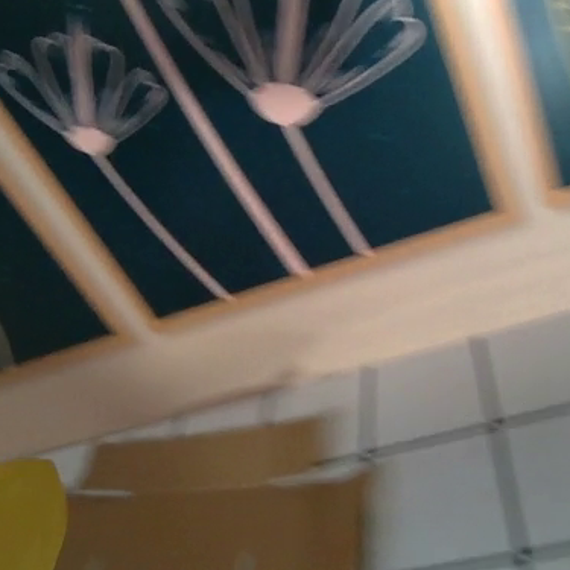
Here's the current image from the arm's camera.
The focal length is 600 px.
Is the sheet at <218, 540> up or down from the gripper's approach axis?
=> down
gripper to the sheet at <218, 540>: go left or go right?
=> left
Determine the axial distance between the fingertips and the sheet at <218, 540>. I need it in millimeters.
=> 241
